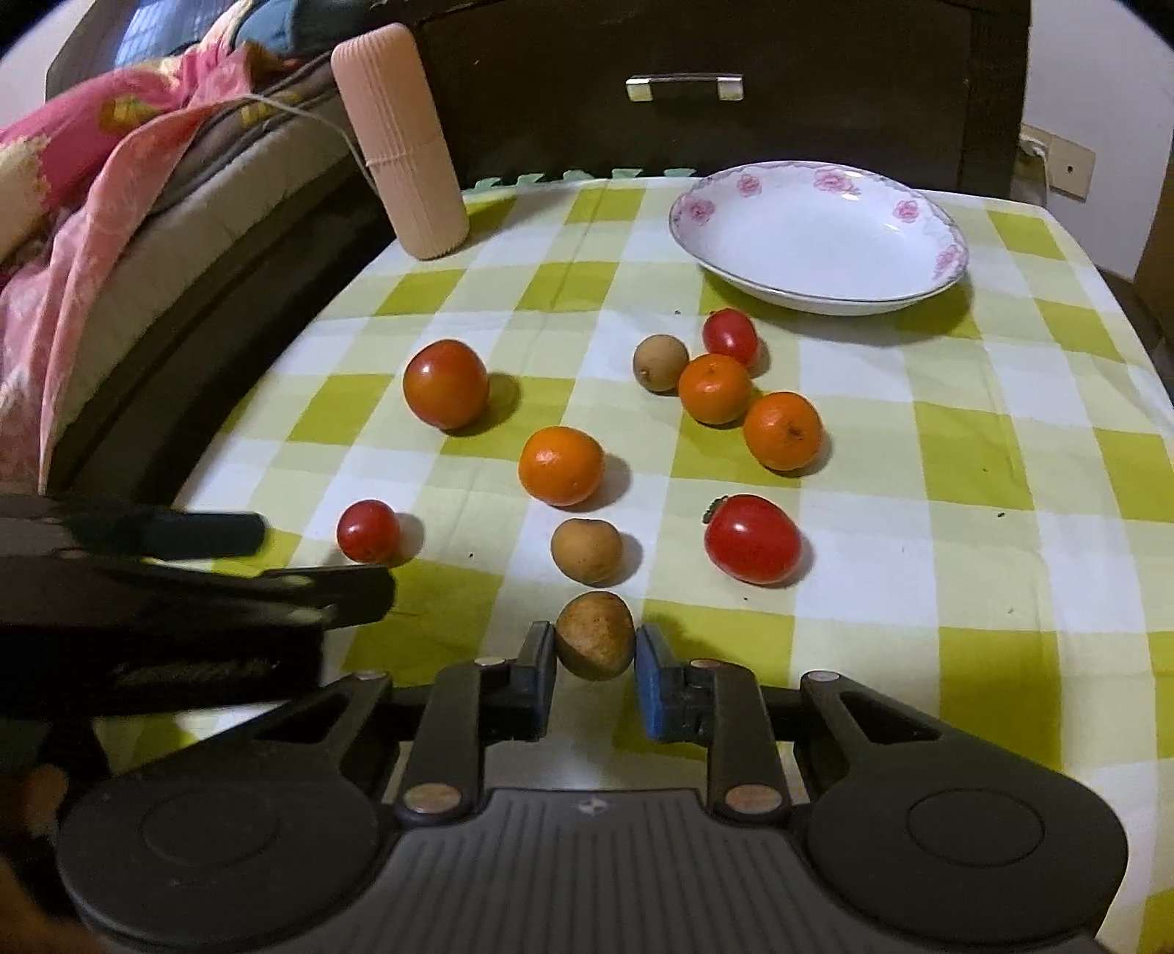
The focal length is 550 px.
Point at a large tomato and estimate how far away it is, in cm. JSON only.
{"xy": [446, 384], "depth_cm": 24.0}
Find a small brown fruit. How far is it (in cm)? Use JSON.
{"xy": [595, 635], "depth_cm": 13.5}
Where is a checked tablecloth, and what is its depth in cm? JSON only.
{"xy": [954, 456], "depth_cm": 20.6}
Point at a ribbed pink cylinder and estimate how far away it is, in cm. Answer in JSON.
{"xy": [400, 140], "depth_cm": 29.3}
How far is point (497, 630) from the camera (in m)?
0.202
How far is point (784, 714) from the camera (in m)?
0.088
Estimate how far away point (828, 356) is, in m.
0.253
